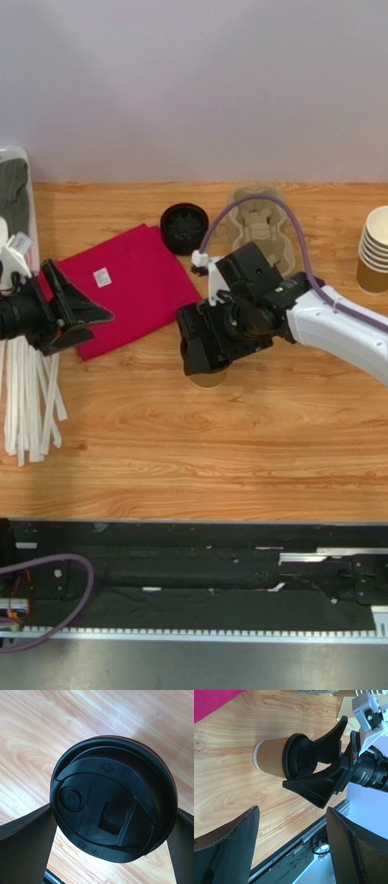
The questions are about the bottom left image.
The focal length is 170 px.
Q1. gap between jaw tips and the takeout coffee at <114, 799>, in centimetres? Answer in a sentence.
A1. The gap between the jaw tips and the takeout coffee at <114, 799> is about 4.6 cm.

